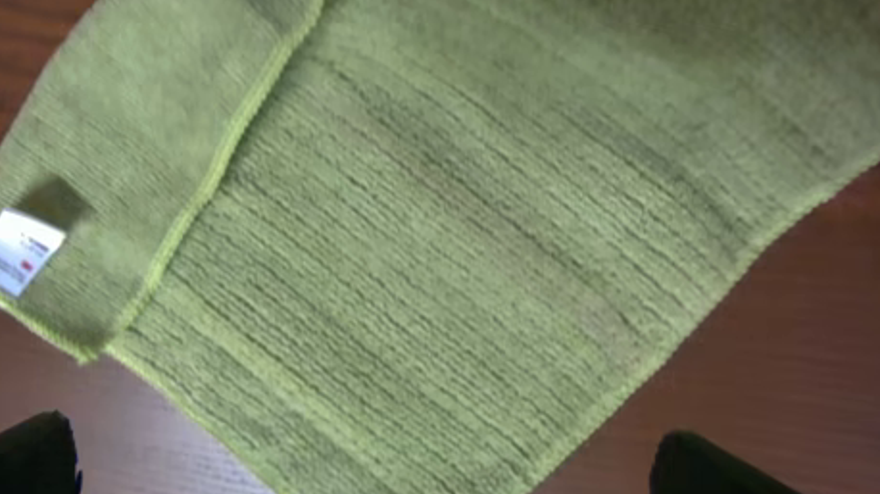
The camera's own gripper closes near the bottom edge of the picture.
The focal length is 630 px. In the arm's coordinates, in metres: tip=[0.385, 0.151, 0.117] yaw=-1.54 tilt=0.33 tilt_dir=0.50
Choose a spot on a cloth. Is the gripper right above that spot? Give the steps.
Cloth: pixel (419, 150)
Going straight down, the gripper lands at: (420, 294)
Error right in the image ≈ 0.000 m
Error up in the image ≈ 0.050 m
Image right, in the arm's axes = (cos(yaw), sin(yaw)) = (cos(-1.54), sin(-1.54)) = (0.031, -1.000)
Image up, in the arm's axes = (-sin(yaw), cos(yaw)) = (1.000, 0.031)
Move = error right × image right + error up × image up = 0.000 × (0.031, -1.000) + 0.050 × (1.000, 0.031) = (0.050, 0.002) m
Target = tip + move = (0.385, 0.151) + (0.050, 0.002) = (0.435, 0.153) m
Distance to move = √(0.050² + 0.002²) = 0.050 m
Lined up (within 0.02 m)? 0.050 ≥ 0.02, so no
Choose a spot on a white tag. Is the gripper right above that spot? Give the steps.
White tag: pixel (24, 239)
Going straight down, the gripper lands at: (420, 294)
Error right in the image ≈ -0.139 m
Error up in the image ≈ 0.019 m
Image right, in the arm's axes = (cos(yaw), sin(yaw)) = (cos(-1.54), sin(-1.54)) = (0.031, -1.000)
Image up, in the arm's axes = (-sin(yaw), cos(yaw)) = (1.000, 0.031)
Move = error right × image right + error up × image up = -0.139 × (0.031, -1.000) + 0.019 × (1.000, 0.031) = (0.015, 0.140) m
Target = tip + move = (0.385, 0.151) + (0.015, 0.140) = (0.400, 0.291) m
Distance to move = √(0.015² + 0.140²) = 0.141 m
Lined up (within 0.02 m)? 0.141 ≥ 0.02, so no
